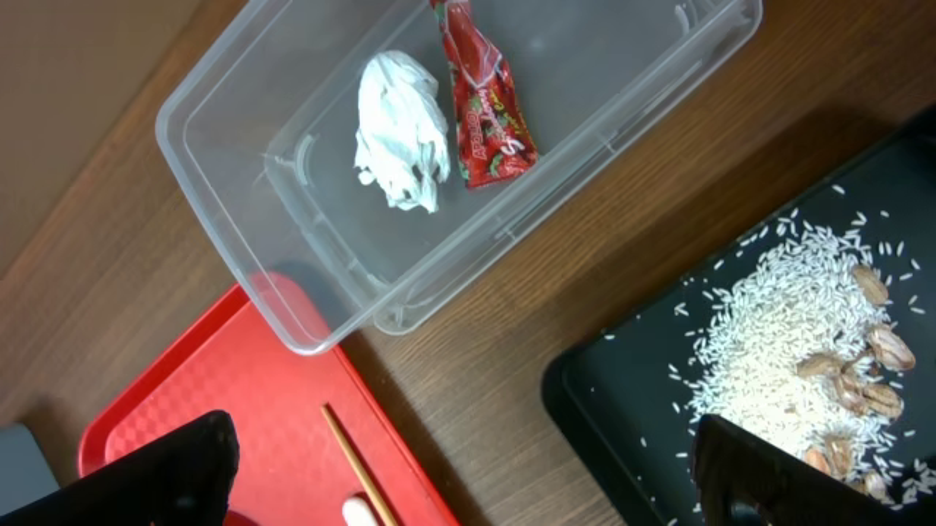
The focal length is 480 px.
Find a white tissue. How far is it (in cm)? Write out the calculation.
Position in the image: (404, 126)
Edge pixels: (399, 207), (409, 56)
Span in pixels = √((409 − 399)² + (207 − 56)²) = 151 px
True span ≈ 10.1 cm
Depth = focal length × true span ÷ span in pixels = 480 × 10.1 ÷ 151 = 32.1 cm
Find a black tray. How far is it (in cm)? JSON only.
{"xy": [609, 389], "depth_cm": 30.6}
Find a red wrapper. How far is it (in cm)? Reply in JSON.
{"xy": [499, 155], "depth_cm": 30.2}
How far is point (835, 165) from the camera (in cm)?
27.1
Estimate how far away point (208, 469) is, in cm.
8.5
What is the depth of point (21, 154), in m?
0.470
